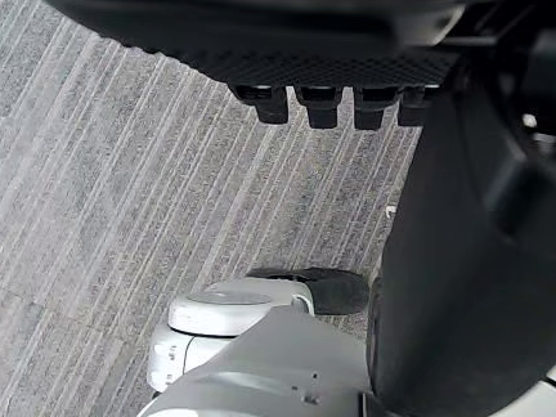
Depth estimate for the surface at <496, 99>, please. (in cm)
4.1 cm
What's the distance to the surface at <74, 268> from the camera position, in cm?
64.3 cm
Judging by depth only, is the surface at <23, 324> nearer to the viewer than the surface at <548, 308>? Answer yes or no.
no
